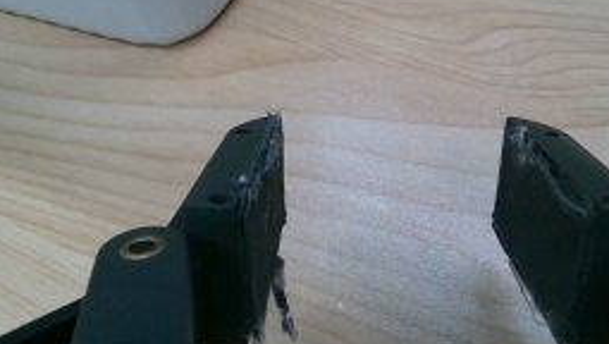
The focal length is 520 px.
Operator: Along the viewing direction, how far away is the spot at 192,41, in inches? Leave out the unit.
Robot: 7.1
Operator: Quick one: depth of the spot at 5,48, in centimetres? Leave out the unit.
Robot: 20.0
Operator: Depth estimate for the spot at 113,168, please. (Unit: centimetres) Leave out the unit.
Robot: 16.0
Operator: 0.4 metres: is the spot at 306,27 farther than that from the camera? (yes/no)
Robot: no
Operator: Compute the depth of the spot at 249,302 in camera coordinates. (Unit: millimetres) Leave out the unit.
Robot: 80
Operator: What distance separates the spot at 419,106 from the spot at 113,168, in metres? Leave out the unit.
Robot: 0.092
